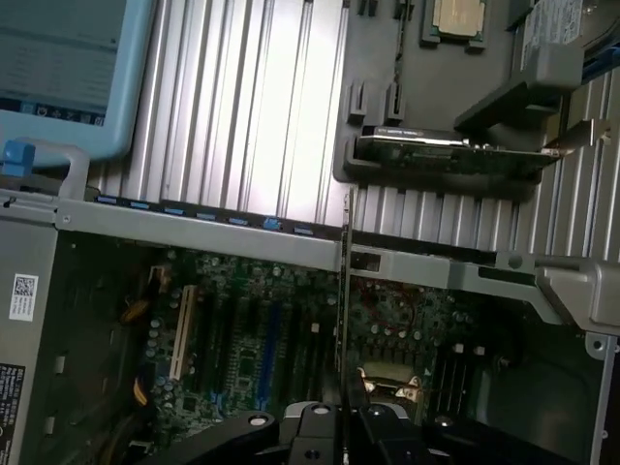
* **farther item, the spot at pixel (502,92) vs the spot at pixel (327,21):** spot at pixel (327,21)
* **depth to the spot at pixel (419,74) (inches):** 14.9
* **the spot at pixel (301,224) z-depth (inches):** 14.7
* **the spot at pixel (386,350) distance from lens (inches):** 14.3
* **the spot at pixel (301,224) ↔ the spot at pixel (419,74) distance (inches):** 7.5
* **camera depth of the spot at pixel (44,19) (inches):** 13.6
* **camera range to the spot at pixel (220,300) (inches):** 14.3
